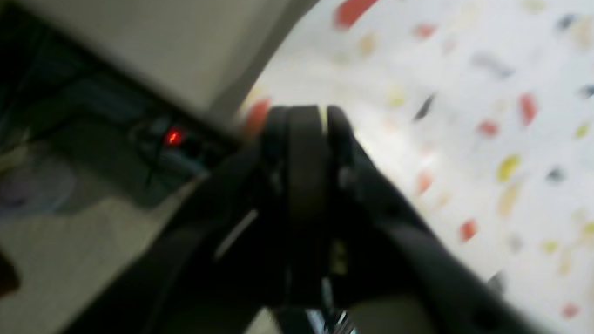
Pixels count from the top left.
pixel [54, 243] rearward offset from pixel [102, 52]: 30.4 inches.
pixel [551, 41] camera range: 7.7 inches.
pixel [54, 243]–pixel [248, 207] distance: 39.2 inches.
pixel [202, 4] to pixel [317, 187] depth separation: 3.2 inches.
